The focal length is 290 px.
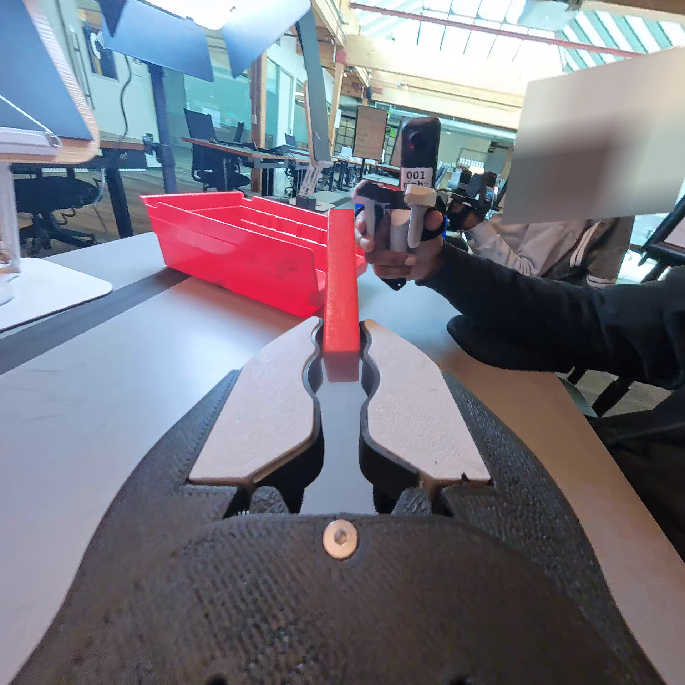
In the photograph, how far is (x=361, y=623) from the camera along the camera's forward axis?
0.041m

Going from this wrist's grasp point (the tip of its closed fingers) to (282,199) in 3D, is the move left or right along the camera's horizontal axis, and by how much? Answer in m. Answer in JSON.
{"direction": "left", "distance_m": 0.173}

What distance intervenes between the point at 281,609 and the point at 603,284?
112.8 centimetres

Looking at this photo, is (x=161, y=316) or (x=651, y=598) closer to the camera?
(x=651, y=598)

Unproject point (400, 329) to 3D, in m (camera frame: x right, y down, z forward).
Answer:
(0.087, -0.019, 0.435)

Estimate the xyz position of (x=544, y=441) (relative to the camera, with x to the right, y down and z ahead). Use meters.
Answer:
(0.205, 0.101, 0.292)

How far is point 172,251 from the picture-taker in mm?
443

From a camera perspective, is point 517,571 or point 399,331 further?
point 399,331

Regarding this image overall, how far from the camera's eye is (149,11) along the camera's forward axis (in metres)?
0.471

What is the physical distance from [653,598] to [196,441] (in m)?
0.304

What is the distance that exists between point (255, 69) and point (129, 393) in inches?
233.05

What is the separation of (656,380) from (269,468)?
528 mm

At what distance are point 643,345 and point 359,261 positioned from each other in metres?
0.412

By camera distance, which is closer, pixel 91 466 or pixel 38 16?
pixel 91 466

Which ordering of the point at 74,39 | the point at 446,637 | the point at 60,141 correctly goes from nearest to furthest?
the point at 446,637 < the point at 60,141 < the point at 74,39

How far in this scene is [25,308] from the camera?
31.2 centimetres

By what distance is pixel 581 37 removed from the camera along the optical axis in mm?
4163

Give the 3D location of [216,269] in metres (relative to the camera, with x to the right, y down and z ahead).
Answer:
(-0.186, -0.108, 0.423)

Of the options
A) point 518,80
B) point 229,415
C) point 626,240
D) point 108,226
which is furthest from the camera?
point 518,80

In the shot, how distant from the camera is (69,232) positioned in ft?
6.101

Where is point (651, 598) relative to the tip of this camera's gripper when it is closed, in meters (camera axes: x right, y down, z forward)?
(0.203, 0.177, 0.045)

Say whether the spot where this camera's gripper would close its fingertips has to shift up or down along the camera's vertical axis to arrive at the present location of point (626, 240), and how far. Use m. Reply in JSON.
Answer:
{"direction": "up", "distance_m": 0.284}

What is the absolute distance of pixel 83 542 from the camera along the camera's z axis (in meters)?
0.161

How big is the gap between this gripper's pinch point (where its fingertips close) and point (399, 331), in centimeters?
30.0

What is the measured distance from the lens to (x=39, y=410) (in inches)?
8.71

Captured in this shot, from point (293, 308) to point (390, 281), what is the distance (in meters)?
0.137

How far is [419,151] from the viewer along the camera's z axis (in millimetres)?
352
